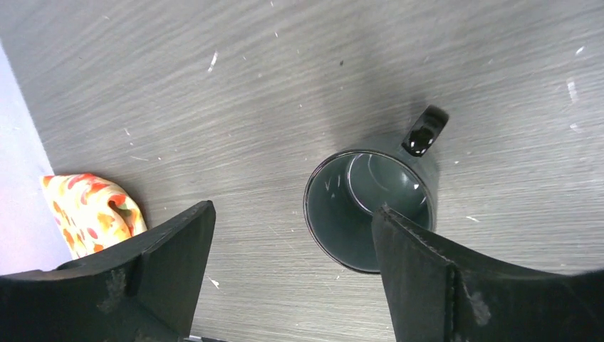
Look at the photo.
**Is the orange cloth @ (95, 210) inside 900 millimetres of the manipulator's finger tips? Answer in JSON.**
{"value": true}

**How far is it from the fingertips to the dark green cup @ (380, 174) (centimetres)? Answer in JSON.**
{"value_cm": 15.5}

